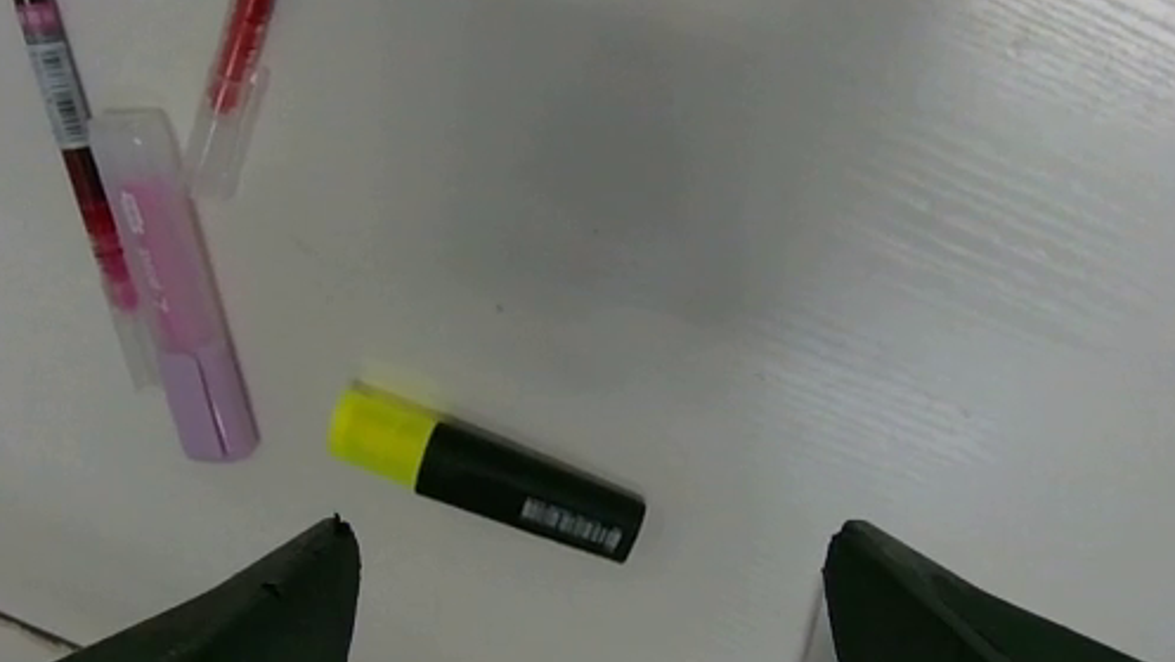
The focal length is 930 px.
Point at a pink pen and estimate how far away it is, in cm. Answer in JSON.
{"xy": [135, 154], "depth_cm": 27.4}
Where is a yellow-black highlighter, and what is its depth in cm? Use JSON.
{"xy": [452, 462], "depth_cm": 29.8}
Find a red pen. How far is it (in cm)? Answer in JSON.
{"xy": [237, 81], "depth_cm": 26.0}
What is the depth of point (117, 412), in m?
0.336
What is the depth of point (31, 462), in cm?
35.8
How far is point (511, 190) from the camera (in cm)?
26.3
